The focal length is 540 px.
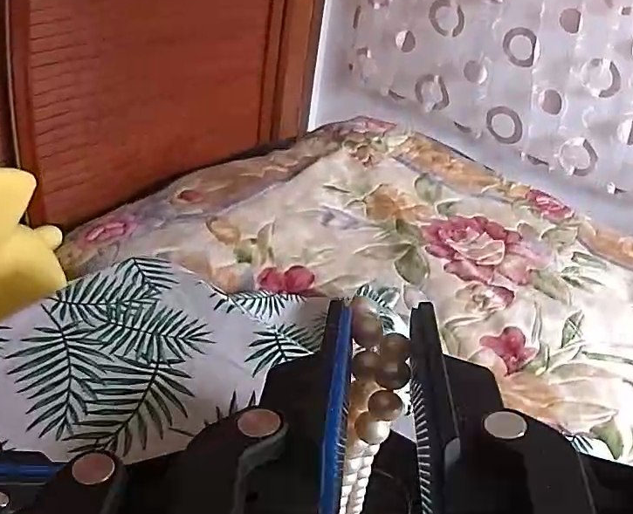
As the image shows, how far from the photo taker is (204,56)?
1.15 m

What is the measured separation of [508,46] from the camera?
1830mm

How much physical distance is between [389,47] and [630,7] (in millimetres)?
1015

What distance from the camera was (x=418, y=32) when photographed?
6.655 ft

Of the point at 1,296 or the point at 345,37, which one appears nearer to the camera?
the point at 1,296

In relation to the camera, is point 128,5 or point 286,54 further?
point 286,54

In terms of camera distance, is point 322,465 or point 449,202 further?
point 449,202

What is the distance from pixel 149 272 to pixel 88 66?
0.60 metres

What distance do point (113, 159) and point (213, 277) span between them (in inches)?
15.41

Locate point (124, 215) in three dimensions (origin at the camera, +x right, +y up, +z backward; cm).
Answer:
(-37.1, 7.2, -98.8)

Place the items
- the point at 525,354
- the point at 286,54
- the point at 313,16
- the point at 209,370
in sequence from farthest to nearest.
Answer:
1. the point at 313,16
2. the point at 286,54
3. the point at 525,354
4. the point at 209,370

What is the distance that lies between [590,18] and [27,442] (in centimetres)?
198.5

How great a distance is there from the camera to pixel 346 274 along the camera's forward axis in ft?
3.29

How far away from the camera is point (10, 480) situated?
182mm

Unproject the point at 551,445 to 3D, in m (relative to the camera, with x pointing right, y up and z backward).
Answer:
(0.036, -0.031, -0.075)

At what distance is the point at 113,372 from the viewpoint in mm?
413

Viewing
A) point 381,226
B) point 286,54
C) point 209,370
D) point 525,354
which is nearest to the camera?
point 209,370

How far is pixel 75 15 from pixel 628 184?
1887 millimetres

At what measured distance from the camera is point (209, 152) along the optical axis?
1.31m

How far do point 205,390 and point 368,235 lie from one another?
2.477ft

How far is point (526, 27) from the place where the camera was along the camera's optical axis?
175.6 cm

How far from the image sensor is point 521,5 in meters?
1.73

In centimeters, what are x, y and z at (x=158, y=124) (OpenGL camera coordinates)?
(-35.6, 28.4, -113.3)
